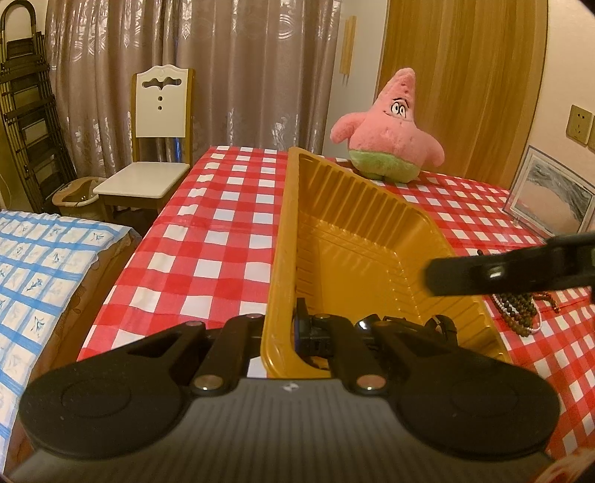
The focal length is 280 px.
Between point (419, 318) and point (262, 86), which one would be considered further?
point (262, 86)

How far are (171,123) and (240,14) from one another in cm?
68.1

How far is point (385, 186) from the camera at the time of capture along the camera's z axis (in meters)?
0.529

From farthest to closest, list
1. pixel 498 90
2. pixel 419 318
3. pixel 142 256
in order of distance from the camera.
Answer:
pixel 498 90
pixel 142 256
pixel 419 318

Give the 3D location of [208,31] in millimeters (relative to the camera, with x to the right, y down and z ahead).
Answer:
(-430, -1060, 1101)

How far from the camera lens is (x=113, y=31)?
1004 millimetres

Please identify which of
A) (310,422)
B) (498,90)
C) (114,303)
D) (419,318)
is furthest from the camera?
(498,90)

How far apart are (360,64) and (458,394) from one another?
84.1 centimetres

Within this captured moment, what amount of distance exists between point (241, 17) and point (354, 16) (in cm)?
68.5

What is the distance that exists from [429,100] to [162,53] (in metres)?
1.330

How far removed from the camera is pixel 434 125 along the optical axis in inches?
22.57

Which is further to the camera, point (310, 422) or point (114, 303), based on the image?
point (114, 303)

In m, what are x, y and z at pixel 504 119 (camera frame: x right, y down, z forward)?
(0.584, -0.318, 0.539)

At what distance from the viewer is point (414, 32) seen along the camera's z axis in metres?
0.447

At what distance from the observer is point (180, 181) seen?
51.05 inches

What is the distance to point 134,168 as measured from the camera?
130.9 centimetres

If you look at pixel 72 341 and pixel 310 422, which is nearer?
pixel 310 422

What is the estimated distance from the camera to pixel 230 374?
2.37 inches

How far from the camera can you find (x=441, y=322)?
0.201 meters

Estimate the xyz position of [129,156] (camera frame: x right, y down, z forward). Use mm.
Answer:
(-972, -476, 1424)

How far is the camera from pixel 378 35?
1.654ft

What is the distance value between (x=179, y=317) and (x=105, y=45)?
1.715 meters

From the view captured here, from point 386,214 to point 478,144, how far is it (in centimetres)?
51.1
